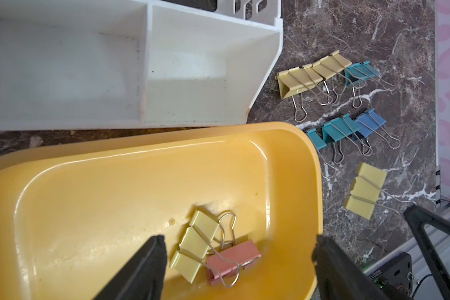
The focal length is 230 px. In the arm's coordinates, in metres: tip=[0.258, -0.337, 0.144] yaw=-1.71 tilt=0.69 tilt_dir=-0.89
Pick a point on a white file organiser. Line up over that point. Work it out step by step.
White file organiser: pixel (63, 58)
Spot straight below the gripper: (172, 182)
Offset right in the picture: about -0.075 m
Offset up in the picture: about 0.089 m
Picture right, in the arm's axes = (cos(yaw), sin(yaw)) = (cos(-1.71), sin(-1.71)) = (-0.139, -0.990)
Picture up, in the arm's axes = (-sin(yaw), cos(yaw)) = (0.990, -0.139)
Move = offset right * picture right + offset up * picture up = -0.075 * (-0.139, -0.990) + 0.089 * (0.990, -0.139) = (0.099, 0.062) m
Target = tip + move = (0.258, -0.337) + (0.099, 0.062) = (0.357, -0.275) m
Distance to move = sqrt(0.099^2 + 0.062^2) = 0.117 m
Lined up before the move (within 0.02 m)? 0.117 >= 0.02, so no
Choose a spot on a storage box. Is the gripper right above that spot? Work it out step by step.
Storage box: pixel (81, 216)
Spot straight below the gripper: (172, 182)
Offset right in the picture: about -0.067 m
Offset up in the picture: about -0.017 m
Picture right, in the arm's axes = (cos(yaw), sin(yaw)) = (cos(-1.71), sin(-1.71)) = (-0.139, -0.990)
Picture up, in the arm's axes = (-sin(yaw), cos(yaw)) = (0.990, -0.139)
Move = offset right * picture right + offset up * picture up = -0.067 * (-0.139, -0.990) + (-0.017) * (0.990, -0.139) = (-0.008, 0.069) m
Target = tip + move = (0.258, -0.337) + (-0.008, 0.069) = (0.250, -0.268) m
Distance to move = sqrt((-0.008)^2 + 0.069^2) = 0.069 m
Lined up (within 0.02 m)? 0.069 >= 0.02, so no
